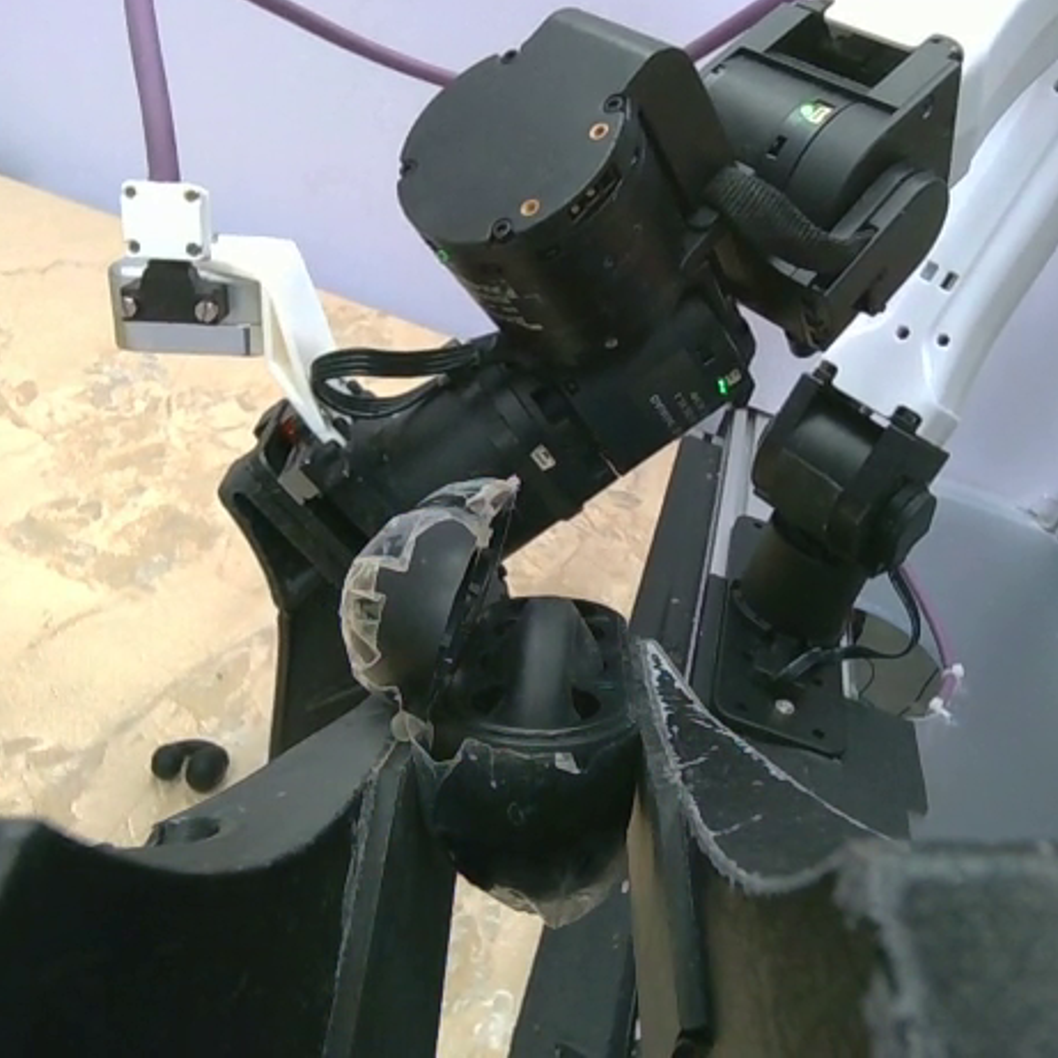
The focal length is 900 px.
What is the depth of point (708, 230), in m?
0.230
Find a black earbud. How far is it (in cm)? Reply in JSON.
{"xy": [200, 760], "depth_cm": 33.7}
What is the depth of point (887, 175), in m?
0.247
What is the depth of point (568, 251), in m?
0.196
